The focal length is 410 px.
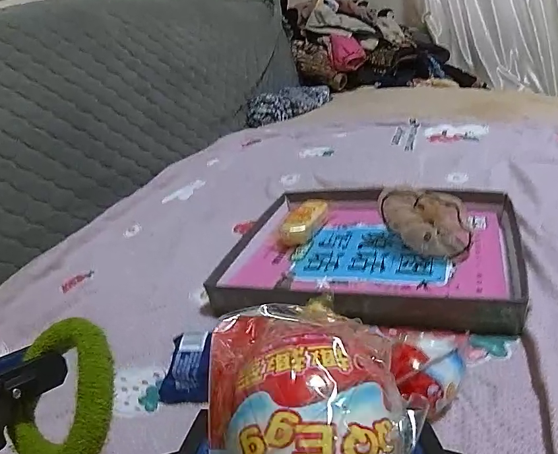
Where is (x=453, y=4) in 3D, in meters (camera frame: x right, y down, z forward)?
(1.012, -1.447, 2.091)

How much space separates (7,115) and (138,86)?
0.40 metres

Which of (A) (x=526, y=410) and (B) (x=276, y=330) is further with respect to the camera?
(A) (x=526, y=410)

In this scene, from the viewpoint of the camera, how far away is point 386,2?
2.36m

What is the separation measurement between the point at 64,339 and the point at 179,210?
0.51 m

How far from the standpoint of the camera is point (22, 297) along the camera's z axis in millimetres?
512

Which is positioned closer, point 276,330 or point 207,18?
point 276,330

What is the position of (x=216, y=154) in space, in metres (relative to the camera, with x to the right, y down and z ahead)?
(-0.147, -0.176, 0.949)

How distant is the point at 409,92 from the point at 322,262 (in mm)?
1286

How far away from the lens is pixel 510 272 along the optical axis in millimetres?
345

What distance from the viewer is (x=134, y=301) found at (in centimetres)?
44.8

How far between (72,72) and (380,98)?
3.449 feet

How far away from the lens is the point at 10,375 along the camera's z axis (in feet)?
0.52

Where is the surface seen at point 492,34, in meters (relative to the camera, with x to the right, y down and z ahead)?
(1.233, -1.253, 2.039)

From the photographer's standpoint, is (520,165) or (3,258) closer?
(520,165)

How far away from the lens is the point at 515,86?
2.03 meters

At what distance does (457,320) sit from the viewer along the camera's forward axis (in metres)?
0.30

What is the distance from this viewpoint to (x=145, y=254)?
1.827 ft

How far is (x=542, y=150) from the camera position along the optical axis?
25.24 inches

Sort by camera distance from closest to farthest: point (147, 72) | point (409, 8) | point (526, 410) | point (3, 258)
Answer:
point (526, 410)
point (3, 258)
point (147, 72)
point (409, 8)

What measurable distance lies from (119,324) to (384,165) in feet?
1.57

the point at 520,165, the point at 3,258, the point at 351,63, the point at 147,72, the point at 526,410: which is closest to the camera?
the point at 526,410

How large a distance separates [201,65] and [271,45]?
52.9cm
